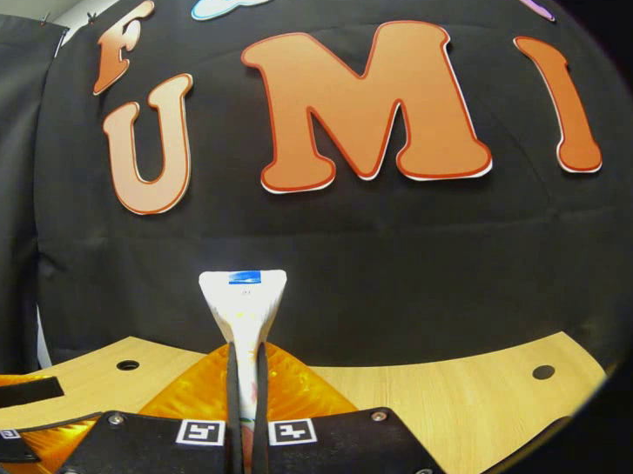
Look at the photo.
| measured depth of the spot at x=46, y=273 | 19.0 inches. |
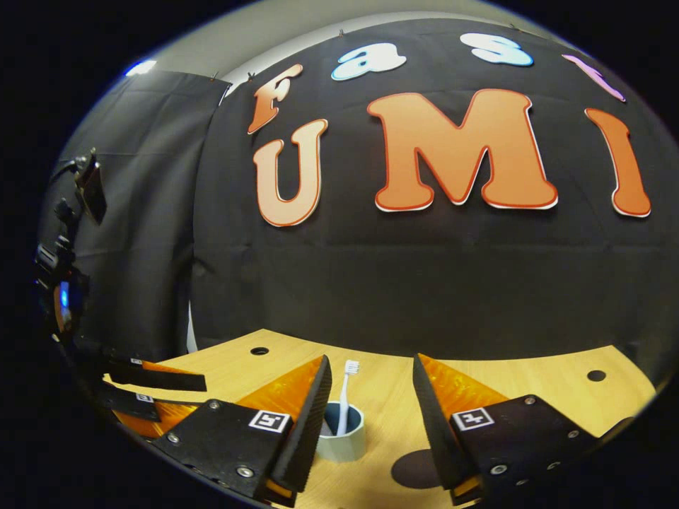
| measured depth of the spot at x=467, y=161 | 13.2 inches. |
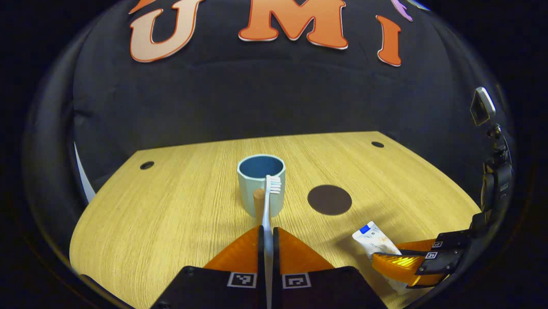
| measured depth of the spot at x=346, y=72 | 20.3 inches. |
